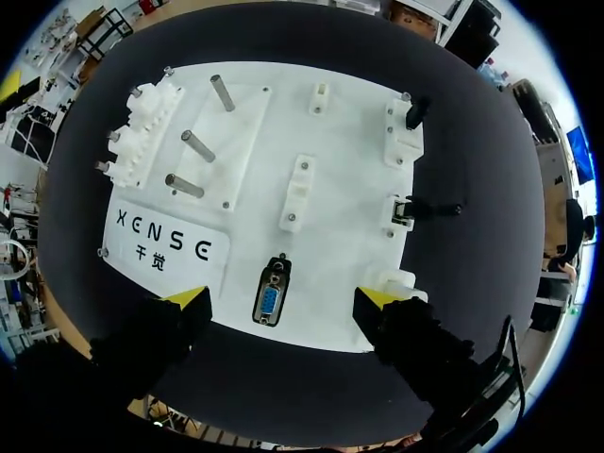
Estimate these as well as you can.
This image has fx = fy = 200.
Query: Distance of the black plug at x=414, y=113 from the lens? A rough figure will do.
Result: The black plug at x=414, y=113 has a depth from the camera of 11 centimeters.
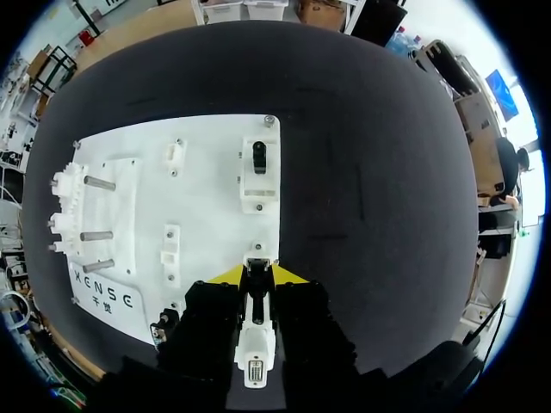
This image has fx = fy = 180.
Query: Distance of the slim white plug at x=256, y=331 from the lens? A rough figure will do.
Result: The slim white plug at x=256, y=331 has a depth from the camera of 11 centimeters.
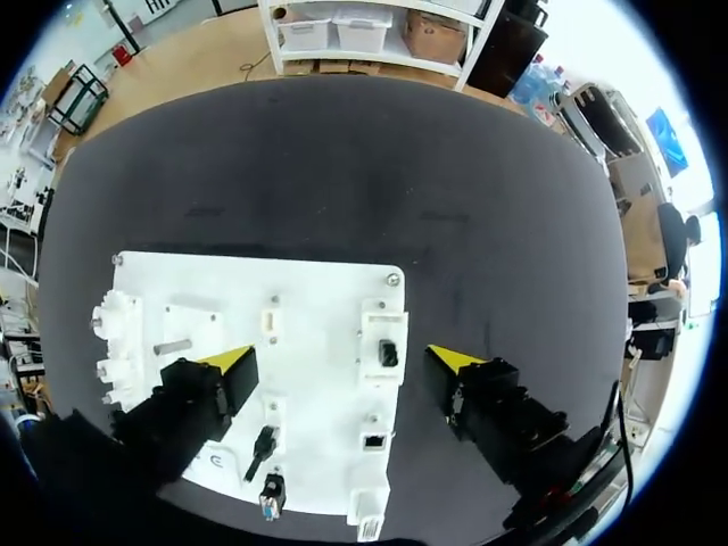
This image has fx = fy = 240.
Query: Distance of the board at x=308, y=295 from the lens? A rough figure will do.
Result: The board at x=308, y=295 has a depth from the camera of 17 centimeters.
